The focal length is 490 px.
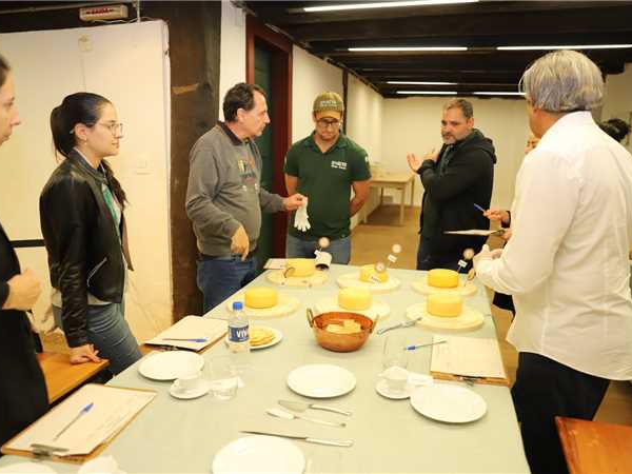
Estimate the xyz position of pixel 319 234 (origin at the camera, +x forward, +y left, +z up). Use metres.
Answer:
(2.92, -0.02, 0.02)

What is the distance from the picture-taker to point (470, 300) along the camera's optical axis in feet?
6.58

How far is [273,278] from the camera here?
2.18 meters

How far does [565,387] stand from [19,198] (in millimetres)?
3440

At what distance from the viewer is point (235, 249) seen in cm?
212

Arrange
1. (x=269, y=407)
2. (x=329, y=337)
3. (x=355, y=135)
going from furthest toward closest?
(x=355, y=135)
(x=329, y=337)
(x=269, y=407)

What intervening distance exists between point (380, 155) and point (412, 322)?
8910mm

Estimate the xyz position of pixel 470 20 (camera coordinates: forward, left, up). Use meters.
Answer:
(3.51, -1.09, 1.53)

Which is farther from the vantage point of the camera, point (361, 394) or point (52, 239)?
point (52, 239)

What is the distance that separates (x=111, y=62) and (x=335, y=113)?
1.42 metres

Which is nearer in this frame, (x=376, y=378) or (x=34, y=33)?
(x=376, y=378)

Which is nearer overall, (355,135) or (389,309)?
(389,309)

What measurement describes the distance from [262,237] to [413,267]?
78.5 inches

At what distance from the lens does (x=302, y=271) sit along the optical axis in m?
2.22

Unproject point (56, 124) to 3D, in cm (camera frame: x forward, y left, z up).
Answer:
(165, 87, 38)

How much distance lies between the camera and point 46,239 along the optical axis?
1575mm

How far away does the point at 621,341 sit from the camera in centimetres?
141

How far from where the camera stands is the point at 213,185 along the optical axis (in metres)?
2.22

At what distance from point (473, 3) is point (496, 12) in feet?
0.76

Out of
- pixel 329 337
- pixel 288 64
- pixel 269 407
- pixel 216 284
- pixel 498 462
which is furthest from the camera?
pixel 288 64

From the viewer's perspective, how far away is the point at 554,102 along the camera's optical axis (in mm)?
1382

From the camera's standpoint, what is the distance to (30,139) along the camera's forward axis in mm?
3284

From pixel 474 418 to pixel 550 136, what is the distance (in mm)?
779
